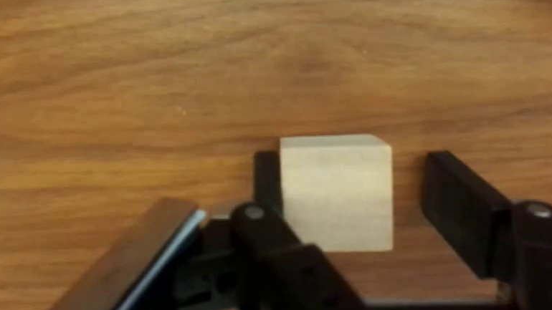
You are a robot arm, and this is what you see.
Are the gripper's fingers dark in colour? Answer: Yes, the gripper's fingers are black.
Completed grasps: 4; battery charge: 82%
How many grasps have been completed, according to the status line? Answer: According to the status line, 4 grasps have been completed.
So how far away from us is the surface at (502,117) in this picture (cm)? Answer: 18.1 cm.
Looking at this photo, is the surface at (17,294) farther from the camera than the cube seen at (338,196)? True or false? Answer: True.
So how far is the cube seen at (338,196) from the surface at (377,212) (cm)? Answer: 1.3 cm.
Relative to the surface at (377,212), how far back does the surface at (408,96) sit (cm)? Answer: 2.4 cm.
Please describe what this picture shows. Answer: A pale, cream-coloured block rests on a brown wood-grain surface between the black fingers of a gripper.
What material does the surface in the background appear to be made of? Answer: Wood or wood-effect laminate
